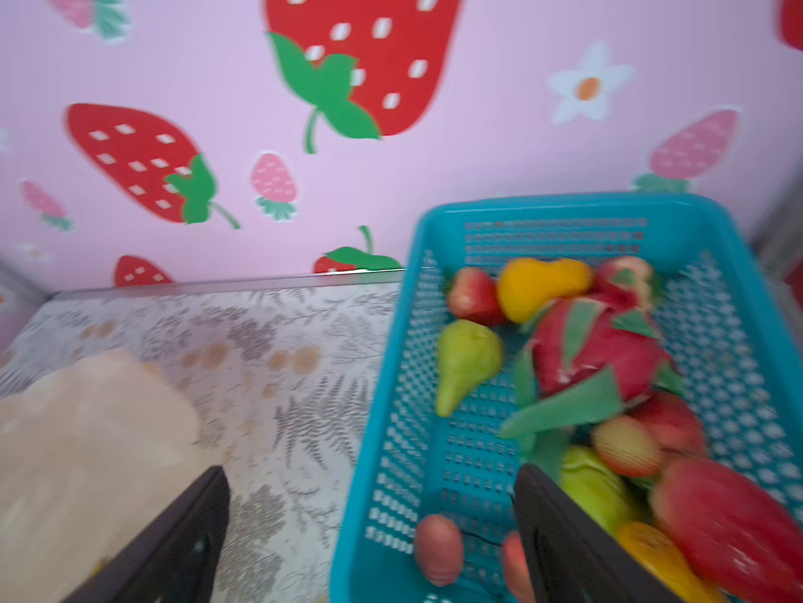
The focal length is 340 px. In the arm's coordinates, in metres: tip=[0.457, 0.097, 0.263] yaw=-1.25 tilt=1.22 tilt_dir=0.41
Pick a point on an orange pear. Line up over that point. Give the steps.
Orange pear: pixel (537, 284)
Where the gripper would land: (443, 568)
Gap right in the picture ≈ 0.124 m
Gap up in the picture ≈ 0.197 m
Picture right, in the arm's axes = (cos(yaw), sin(yaw)) = (cos(-1.25), sin(-1.25)) = (0.315, -0.949)
Picture up, in the arm's axes = (-sin(yaw), cos(yaw)) = (0.949, 0.315)
Move = gap right × picture right + gap up × picture up = 0.124 × (0.315, -0.949) + 0.197 × (0.949, 0.315) = (0.226, -0.056) m
New position = tip + move = (0.457, 0.097) + (0.226, -0.056) = (0.683, 0.041) m
Length of the move = √(0.226² + (-0.056)²) = 0.233 m
Already lined up (within 0.02 m)? 0.233 ≥ 0.02, so no
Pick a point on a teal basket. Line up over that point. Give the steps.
Teal basket: pixel (678, 209)
Where the gripper would land: (443, 568)
Gap right in the picture ≈ 0.248 m
Gap up in the picture ≈ 0.222 m
Picture right, in the arm's axes = (cos(yaw), sin(yaw)) = (cos(-1.25), sin(-1.25)) = (0.315, -0.949)
Picture up, in the arm's axes = (-sin(yaw), cos(yaw)) = (0.949, 0.315)
Move = gap right × picture right + gap up × picture up = 0.248 × (0.315, -0.949) + 0.222 × (0.949, 0.315) = (0.289, -0.165) m
New position = tip + move = (0.457, 0.097) + (0.289, -0.165) = (0.746, -0.068) m
Length of the move = √(0.289² + (-0.165)²) = 0.333 m
Already lined up (within 0.02 m)? 0.333 ≥ 0.02, so no
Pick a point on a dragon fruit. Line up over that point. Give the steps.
Dragon fruit: pixel (595, 349)
Where the gripper would land: (443, 568)
Gap right in the picture ≈ 0.137 m
Gap up in the picture ≈ 0.113 m
Picture right, in the arm's axes = (cos(yaw), sin(yaw)) = (cos(-1.25), sin(-1.25)) = (0.315, -0.949)
Picture up, in the arm's axes = (-sin(yaw), cos(yaw)) = (0.949, 0.315)
Move = gap right × picture right + gap up × picture up = 0.137 × (0.315, -0.949) + 0.113 × (0.949, 0.315) = (0.150, -0.094) m
New position = tip + move = (0.457, 0.097) + (0.150, -0.094) = (0.607, 0.003) m
Length of the move = √(0.150² + (-0.094)²) = 0.177 m
Already lined up (within 0.02 m)? 0.177 ≥ 0.02, so no
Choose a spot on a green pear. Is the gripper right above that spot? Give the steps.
Green pear: pixel (464, 360)
Where the gripper would land: (443, 568)
Gap right in the picture ≈ 0.044 m
Gap up in the picture ≈ 0.140 m
Picture right, in the arm's axes = (cos(yaw), sin(yaw)) = (cos(-1.25), sin(-1.25)) = (0.315, -0.949)
Picture up, in the arm's axes = (-sin(yaw), cos(yaw)) = (0.949, 0.315)
Move = gap right × picture right + gap up × picture up = 0.044 × (0.315, -0.949) + 0.140 × (0.949, 0.315) = (0.147, 0.002) m
New position = tip + move = (0.457, 0.097) + (0.147, 0.002) = (0.604, 0.099) m
Length of the move = √(0.147² + 0.002²) = 0.147 m
Lined up (within 0.02 m)? 0.147 ≥ 0.02, so no
